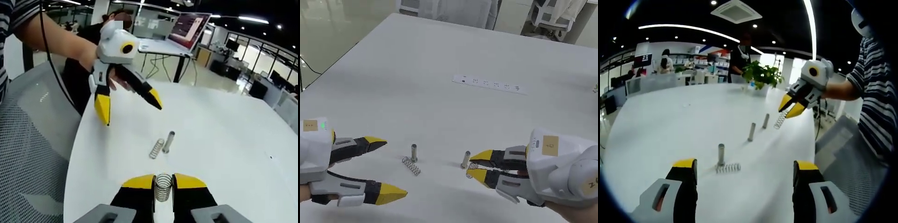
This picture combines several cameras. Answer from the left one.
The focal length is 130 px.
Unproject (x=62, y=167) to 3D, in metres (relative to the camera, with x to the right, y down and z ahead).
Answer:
(-0.182, 0.112, 0.218)

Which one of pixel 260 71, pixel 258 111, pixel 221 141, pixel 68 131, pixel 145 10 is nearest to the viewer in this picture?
pixel 68 131

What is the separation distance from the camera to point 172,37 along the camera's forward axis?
0.756 m

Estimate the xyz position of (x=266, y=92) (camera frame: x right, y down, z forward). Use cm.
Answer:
(384.3, -70.1, 313.5)

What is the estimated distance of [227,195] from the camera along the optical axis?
7.85 inches

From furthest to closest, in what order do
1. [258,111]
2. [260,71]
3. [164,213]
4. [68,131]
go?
[260,71] > [258,111] > [68,131] > [164,213]

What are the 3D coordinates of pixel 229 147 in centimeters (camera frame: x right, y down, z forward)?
(22.8, 10.2, 32.1)

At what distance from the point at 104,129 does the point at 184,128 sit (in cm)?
21.2

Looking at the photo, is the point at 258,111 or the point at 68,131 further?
the point at 258,111

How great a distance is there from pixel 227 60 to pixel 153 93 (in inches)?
215.54

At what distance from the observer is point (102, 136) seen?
0.293 m

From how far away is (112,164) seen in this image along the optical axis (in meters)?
0.239

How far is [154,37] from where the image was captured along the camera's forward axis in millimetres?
5073

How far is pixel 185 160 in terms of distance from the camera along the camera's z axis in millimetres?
271

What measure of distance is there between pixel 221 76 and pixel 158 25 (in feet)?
11.150

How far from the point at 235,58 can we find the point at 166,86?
5.468 metres

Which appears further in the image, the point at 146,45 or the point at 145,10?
the point at 145,10

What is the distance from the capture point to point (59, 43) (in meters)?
0.229

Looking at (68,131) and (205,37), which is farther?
(205,37)

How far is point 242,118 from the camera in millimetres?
483

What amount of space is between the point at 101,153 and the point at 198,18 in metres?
0.736

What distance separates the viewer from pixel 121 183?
0.686 ft

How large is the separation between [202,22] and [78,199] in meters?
0.775
